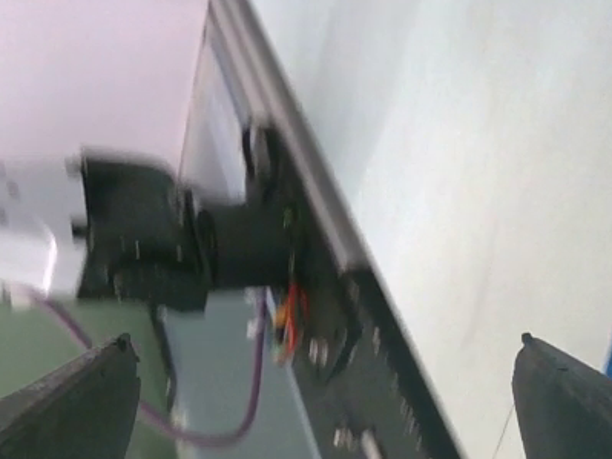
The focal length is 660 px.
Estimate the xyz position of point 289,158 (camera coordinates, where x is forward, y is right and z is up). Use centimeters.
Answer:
(46.8, -1.1, 4.9)

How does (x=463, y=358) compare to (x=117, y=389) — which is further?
(x=463, y=358)

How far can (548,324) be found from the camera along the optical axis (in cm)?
24.5

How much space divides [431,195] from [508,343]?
8.4 cm

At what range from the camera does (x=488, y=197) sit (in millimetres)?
278

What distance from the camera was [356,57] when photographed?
387 millimetres

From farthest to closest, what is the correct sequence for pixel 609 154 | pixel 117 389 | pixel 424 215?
pixel 424 215, pixel 609 154, pixel 117 389

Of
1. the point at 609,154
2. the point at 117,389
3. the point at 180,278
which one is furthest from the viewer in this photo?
the point at 180,278

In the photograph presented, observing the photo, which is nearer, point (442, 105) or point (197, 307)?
point (442, 105)

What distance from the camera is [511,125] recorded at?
0.865 feet

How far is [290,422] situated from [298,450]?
0.024 m

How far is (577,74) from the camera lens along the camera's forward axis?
232mm

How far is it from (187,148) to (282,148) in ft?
1.002

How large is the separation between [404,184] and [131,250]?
0.158m

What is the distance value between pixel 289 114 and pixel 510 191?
24.7 cm

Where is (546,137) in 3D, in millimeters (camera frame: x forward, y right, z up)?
(246, 90, 34)

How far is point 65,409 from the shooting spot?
10.8 centimetres

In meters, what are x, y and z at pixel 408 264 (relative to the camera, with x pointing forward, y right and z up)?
(0.339, 0.053, -0.018)

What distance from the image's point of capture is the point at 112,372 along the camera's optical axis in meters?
0.131

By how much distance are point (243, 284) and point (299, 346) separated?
0.207 ft

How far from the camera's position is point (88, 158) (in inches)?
15.69

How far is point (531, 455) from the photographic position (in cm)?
13.2

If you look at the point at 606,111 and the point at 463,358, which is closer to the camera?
the point at 606,111
